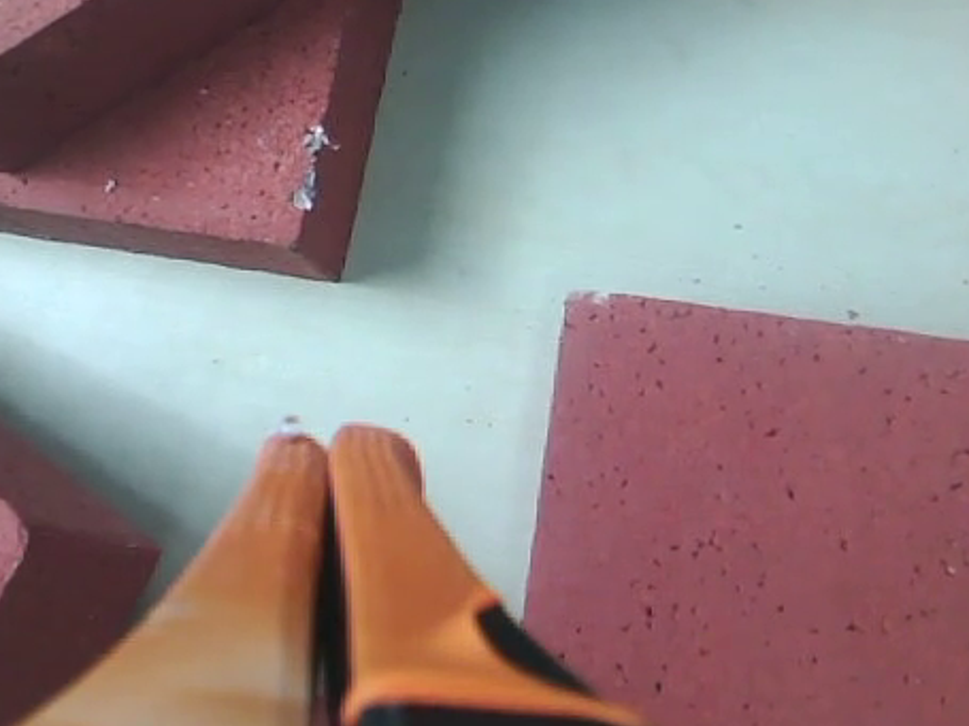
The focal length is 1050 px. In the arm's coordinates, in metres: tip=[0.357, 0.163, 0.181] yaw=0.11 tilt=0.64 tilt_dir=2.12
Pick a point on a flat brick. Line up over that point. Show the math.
Flat brick: pixel (194, 171)
Spot straight below the gripper: (529, 481)
Error right in the picture ≈ -0.090 m
Error up in the picture ≈ 0.087 m
Picture right, in the arm's axes = (cos(yaw), sin(yaw)) = (cos(0.11), sin(0.11)) = (0.994, 0.110)
Picture up, in the arm's axes = (-sin(yaw), cos(yaw)) = (-0.110, 0.994)
Move = error right · picture right + error up · picture up = -0.090 · (0.994, 0.110) + 0.087 · (-0.110, 0.994) = (-0.099, 0.077) m
Goal = tip + move = (0.357, 0.163) + (-0.099, 0.077) = (0.258, 0.240) m
Distance to move = √((-0.099)² + 0.077²) = 0.125 m
Lined up to begin with (within 0.02 m)? 0.125 ≥ 0.02, so no
